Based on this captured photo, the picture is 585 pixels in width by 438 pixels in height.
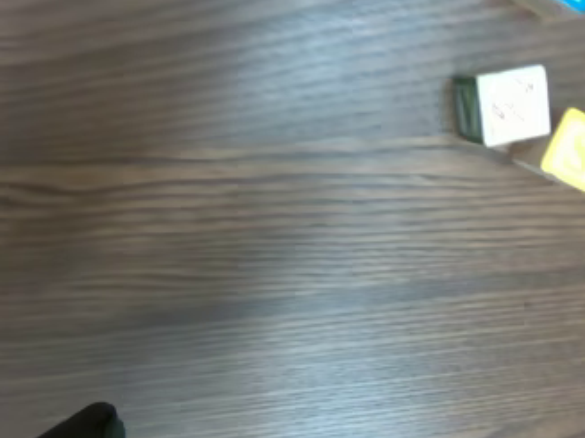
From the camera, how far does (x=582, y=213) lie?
285 mm

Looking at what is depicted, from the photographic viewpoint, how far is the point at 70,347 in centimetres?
27.7

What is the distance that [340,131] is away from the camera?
0.870ft

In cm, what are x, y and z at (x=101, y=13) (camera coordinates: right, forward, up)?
(-7.7, 24.6, 8.3)

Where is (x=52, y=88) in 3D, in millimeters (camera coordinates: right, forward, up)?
(-98, 251, 54)

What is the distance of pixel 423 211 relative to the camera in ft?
0.910

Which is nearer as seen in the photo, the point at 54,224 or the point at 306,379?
the point at 54,224

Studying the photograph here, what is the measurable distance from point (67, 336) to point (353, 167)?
0.500 ft

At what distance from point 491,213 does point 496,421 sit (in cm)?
11.9

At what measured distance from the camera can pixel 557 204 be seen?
0.283 meters

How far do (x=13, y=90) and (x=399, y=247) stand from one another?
0.181 m

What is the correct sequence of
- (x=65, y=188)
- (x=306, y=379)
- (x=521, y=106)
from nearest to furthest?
(x=521, y=106)
(x=65, y=188)
(x=306, y=379)

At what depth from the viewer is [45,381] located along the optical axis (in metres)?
0.280

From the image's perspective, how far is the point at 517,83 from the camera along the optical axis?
23.6 centimetres

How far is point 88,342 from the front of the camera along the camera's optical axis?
0.278 metres

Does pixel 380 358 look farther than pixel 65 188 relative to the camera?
Yes

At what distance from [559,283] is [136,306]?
212mm

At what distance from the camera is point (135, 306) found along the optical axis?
276mm

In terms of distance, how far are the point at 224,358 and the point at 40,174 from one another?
0.117 meters

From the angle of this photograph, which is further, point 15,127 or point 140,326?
point 140,326

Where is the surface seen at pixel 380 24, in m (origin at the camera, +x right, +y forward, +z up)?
(0.039, 0.256, 0.086)

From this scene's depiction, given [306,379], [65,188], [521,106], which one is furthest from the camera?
[306,379]

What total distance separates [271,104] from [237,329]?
0.108 metres
